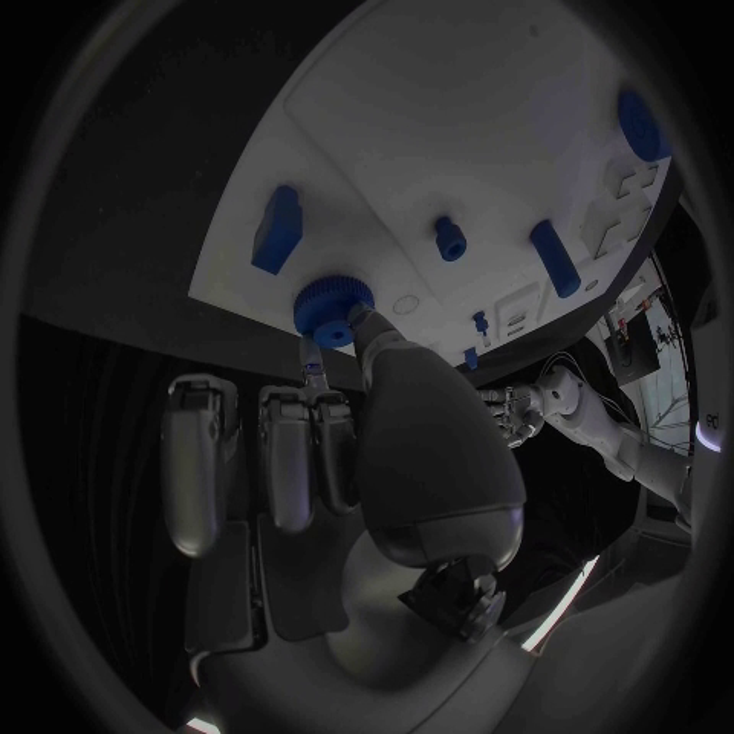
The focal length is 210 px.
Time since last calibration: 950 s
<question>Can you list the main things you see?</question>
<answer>I see my gripping hand, several blue parts, a pale work surface, and another robotic arm and hand in the background.</answer>
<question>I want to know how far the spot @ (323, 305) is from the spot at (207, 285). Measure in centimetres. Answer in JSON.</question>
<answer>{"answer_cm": 7.7}</answer>
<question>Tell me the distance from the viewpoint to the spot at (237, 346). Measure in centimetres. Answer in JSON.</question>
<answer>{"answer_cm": 17.3}</answer>
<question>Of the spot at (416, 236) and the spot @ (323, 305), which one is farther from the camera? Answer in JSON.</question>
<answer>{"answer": "spot @ (323, 305)"}</answer>
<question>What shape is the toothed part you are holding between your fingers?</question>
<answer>It is round, like a thick disc with teeth around its rim.</answer>
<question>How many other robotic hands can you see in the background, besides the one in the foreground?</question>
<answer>Just one.</answer>
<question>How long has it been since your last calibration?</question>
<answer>It has been 950 seconds since my last calibration.</answer>
